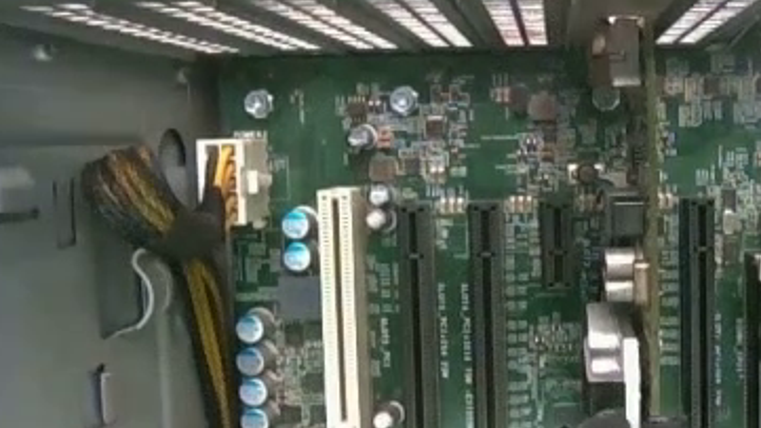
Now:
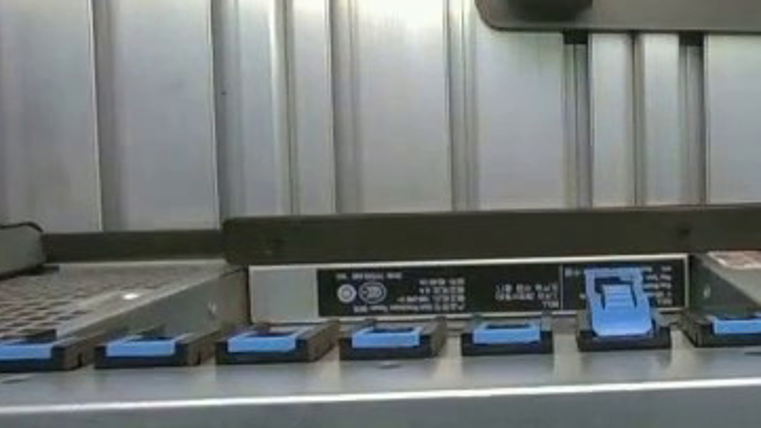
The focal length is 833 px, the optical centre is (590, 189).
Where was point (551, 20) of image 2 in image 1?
out of view
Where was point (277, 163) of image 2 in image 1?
out of view
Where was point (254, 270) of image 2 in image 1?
out of view
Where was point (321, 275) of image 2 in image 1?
out of view
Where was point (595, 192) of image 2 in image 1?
out of view
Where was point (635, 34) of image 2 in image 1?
out of view
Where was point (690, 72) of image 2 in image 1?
out of view
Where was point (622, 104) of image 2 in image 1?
out of view
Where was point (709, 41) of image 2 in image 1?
out of view
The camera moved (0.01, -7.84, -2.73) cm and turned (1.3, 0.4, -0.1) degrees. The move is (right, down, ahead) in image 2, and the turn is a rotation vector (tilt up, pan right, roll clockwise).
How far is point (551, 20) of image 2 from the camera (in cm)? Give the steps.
In image 1: out of view, so can't triangulate
Depth by eye: about 28.0 cm
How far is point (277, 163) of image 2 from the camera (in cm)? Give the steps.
In image 1: out of view, so can't triangulate
Depth by eye: about 28.1 cm
